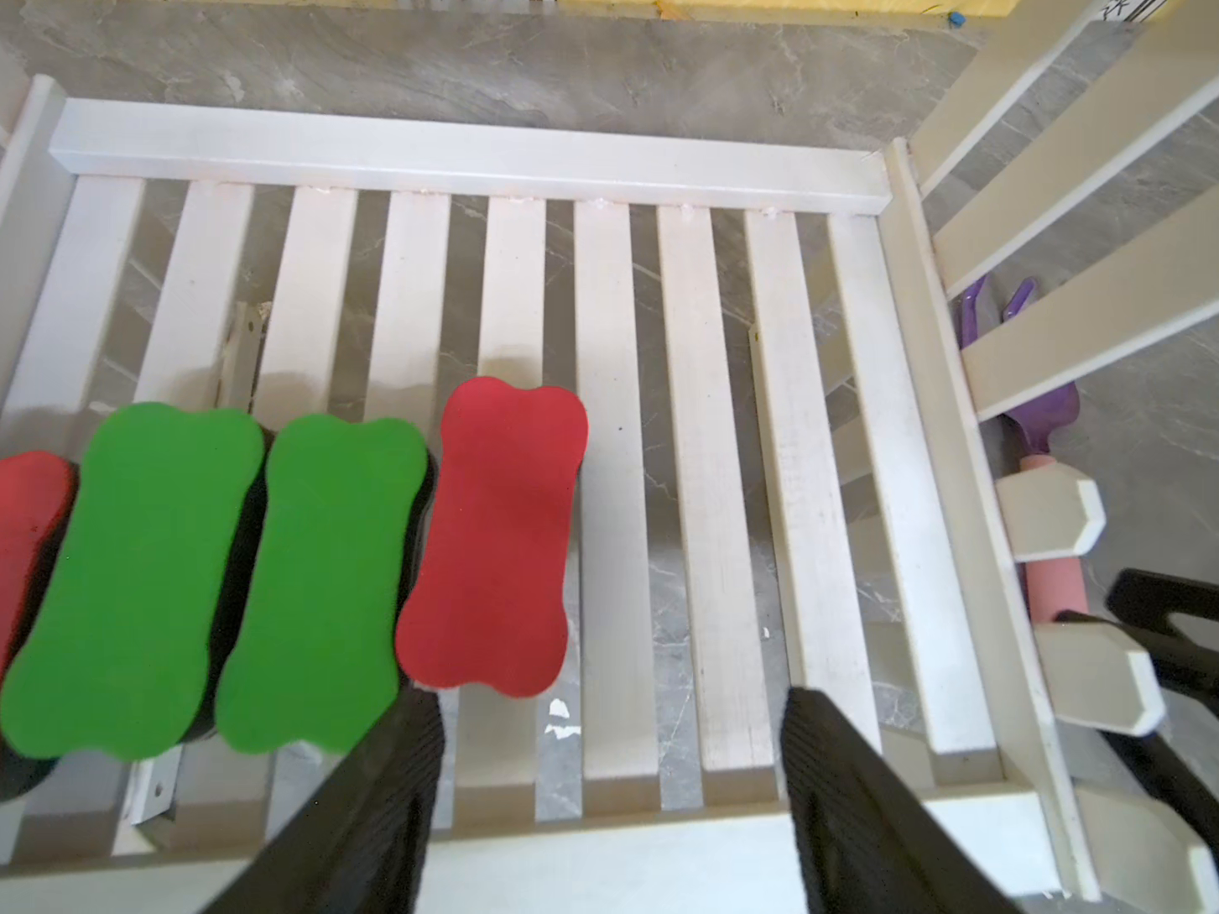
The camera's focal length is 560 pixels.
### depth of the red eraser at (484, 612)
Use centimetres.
12.7 cm

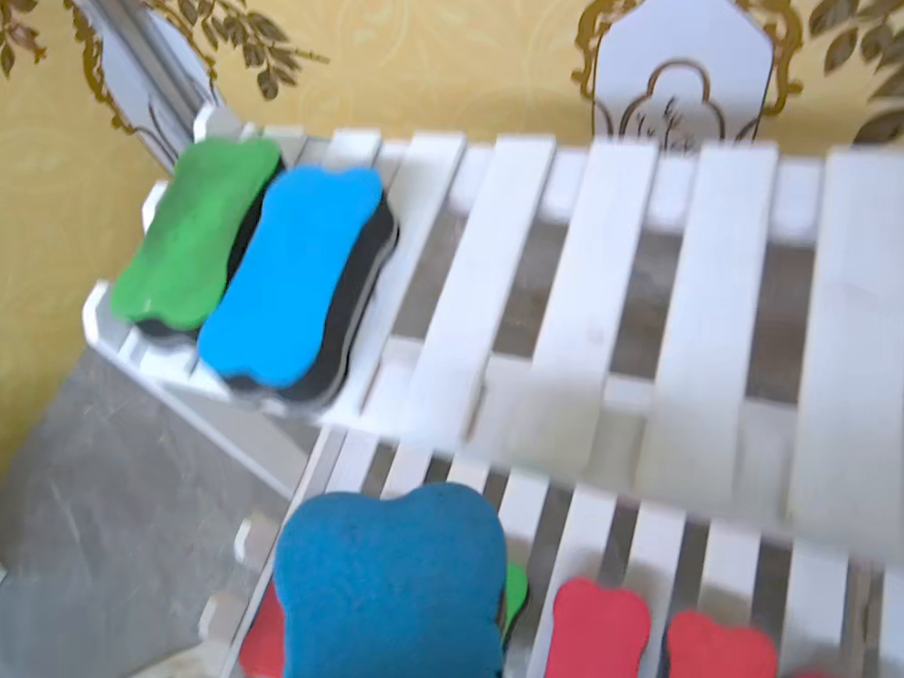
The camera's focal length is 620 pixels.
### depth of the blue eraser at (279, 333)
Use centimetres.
17.1 cm

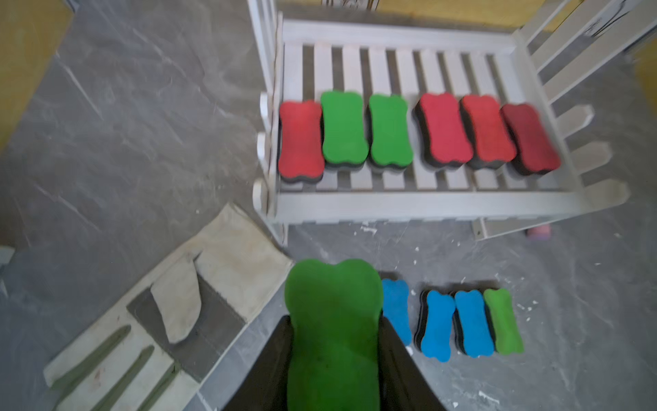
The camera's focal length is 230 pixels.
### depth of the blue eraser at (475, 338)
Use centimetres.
28.2 cm

